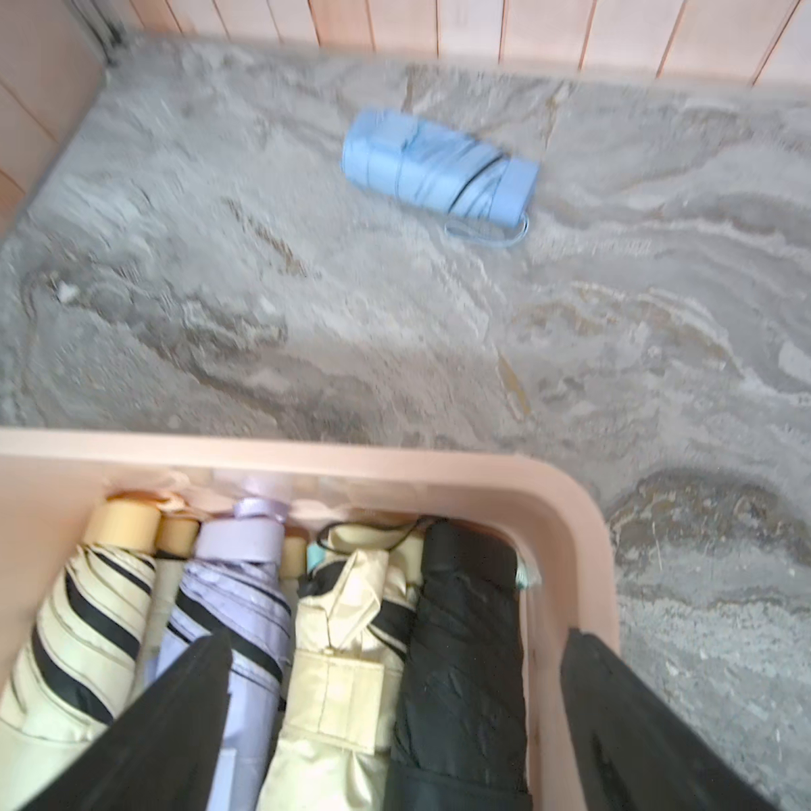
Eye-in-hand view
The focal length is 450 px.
For this image, determine the depth of the black umbrella near <459, 719>.
Answer:
18.7 cm.
aim check on the black umbrella near <459, 719>, tolerance 4 cm
Reply YES or NO.
Answer:
NO.
With 20 cm more along my pointing direction, would I still be short of the storage box near <18, 485>? Reply YES or NO.
Answer:
NO.
Which way is the storage box near <18, 485> from the fingertips, left or right, and how far?
Answer:
19.2 cm to the left.
